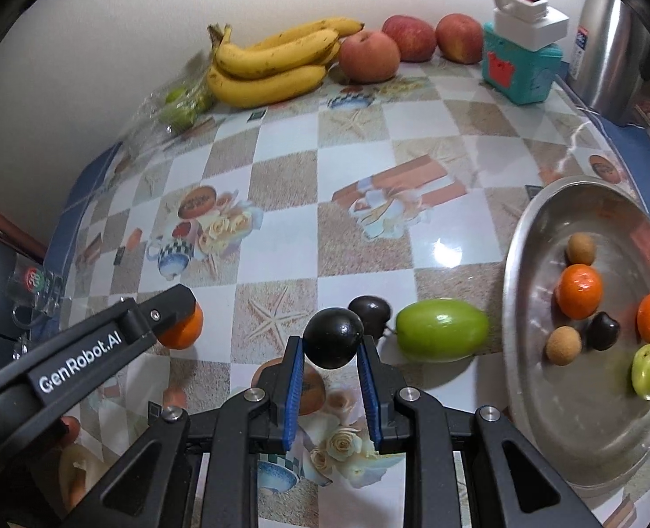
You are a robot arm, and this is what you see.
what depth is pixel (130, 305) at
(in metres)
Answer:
0.069 m
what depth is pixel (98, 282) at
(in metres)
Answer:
0.264 m
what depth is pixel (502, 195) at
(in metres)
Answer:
0.174 m
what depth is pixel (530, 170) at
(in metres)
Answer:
0.174 m
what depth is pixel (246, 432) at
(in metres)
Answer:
0.061 m
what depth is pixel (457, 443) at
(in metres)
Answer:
0.061 m
